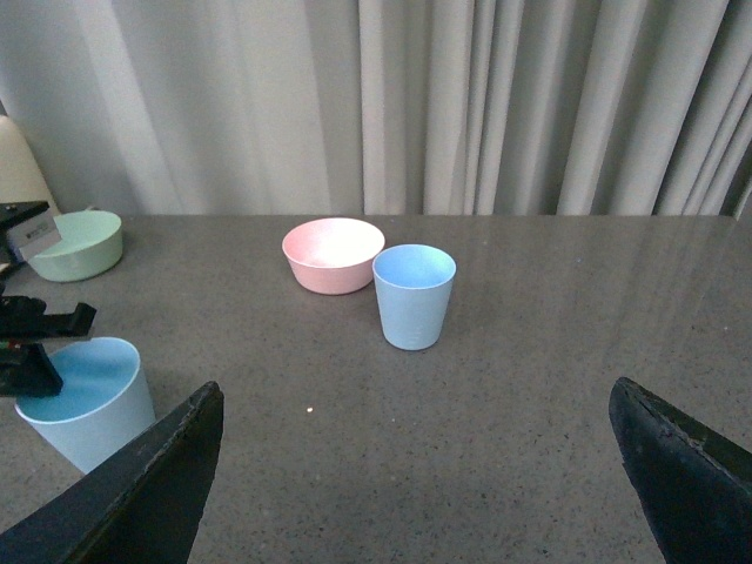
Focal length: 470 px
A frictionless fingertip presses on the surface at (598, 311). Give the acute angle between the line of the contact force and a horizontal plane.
90 degrees
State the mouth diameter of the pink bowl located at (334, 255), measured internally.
11.4 cm
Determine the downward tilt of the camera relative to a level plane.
33 degrees
